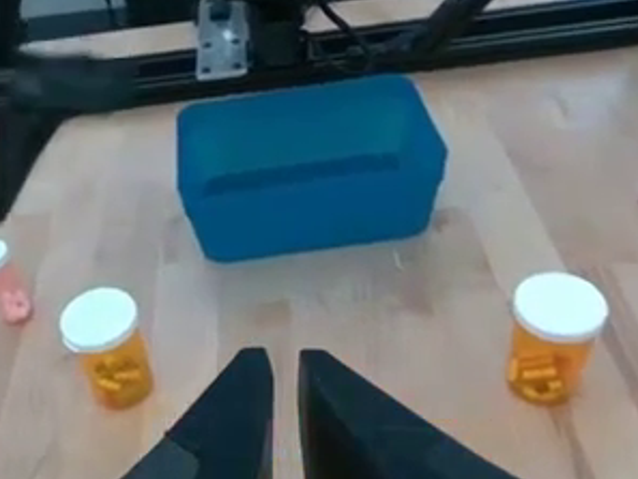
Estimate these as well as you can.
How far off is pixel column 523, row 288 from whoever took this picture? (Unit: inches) 15.4 inches.
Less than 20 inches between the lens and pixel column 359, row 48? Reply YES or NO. NO.
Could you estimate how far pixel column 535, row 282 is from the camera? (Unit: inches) 15.5 inches.
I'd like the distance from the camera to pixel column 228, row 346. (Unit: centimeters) 45.0 centimeters.
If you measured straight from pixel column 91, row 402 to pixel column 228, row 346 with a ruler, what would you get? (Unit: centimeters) 9.5 centimeters.
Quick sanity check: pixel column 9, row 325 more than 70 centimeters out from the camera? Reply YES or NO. NO.
